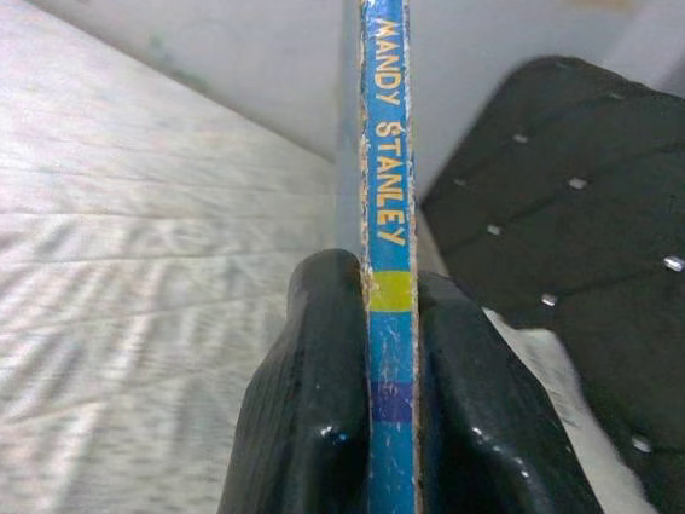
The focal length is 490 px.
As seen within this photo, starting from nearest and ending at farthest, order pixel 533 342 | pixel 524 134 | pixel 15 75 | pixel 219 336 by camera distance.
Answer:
pixel 219 336, pixel 533 342, pixel 15 75, pixel 524 134

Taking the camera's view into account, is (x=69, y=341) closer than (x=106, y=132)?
Yes

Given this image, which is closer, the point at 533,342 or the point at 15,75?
the point at 533,342

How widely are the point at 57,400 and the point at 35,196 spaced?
0.329 meters

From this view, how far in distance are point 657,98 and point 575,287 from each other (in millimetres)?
381

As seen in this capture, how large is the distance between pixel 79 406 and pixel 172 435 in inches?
3.56

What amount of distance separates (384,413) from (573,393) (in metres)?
0.657

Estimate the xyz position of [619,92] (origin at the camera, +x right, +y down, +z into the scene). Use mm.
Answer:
(532, -316, 934)

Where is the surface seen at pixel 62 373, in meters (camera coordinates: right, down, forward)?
(-0.272, 0.113, 0.482)

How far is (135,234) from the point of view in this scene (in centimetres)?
70.5

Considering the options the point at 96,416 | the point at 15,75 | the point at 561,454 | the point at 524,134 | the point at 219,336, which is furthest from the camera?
the point at 524,134

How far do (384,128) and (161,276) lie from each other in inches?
25.03

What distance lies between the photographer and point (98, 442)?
0.448m

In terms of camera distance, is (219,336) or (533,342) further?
(533,342)

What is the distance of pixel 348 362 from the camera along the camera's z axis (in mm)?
65

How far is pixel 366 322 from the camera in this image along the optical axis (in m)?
0.071

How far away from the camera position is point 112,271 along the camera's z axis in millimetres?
624

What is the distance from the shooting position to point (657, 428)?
60.1 centimetres

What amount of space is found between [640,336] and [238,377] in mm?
541

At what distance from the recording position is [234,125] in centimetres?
123.3

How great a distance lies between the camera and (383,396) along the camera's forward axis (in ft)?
0.220

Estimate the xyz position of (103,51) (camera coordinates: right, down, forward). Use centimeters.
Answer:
(-57.1, -49.2, 117.5)

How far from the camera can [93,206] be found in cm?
70.5
